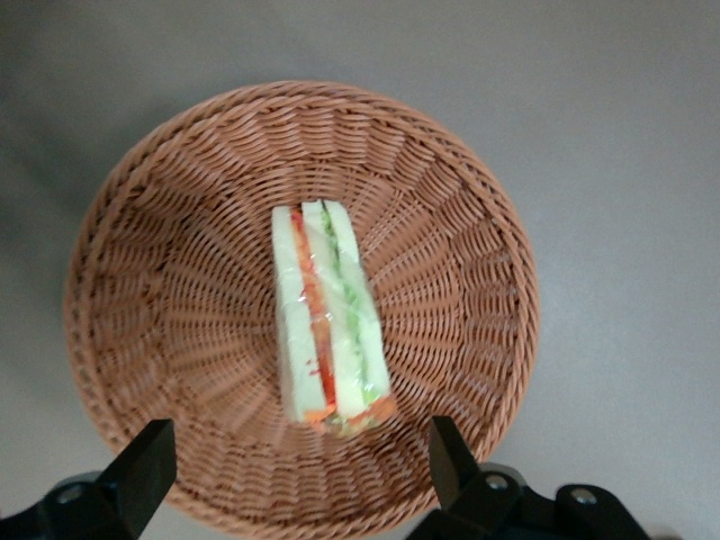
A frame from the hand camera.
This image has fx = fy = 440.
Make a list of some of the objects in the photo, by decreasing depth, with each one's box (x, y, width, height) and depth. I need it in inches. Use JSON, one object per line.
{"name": "brown wicker basket", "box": [65, 82, 474, 457], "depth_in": 11.9}
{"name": "wrapped sandwich", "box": [272, 200, 124, 235], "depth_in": 7.9}

